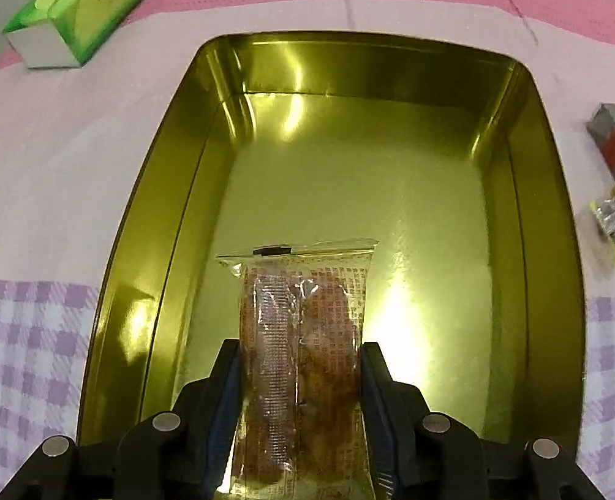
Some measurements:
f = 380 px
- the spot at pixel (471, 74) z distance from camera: 18 cm
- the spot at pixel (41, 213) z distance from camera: 20 cm
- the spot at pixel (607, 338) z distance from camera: 14 cm
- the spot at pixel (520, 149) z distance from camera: 17 cm
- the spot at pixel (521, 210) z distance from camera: 17 cm
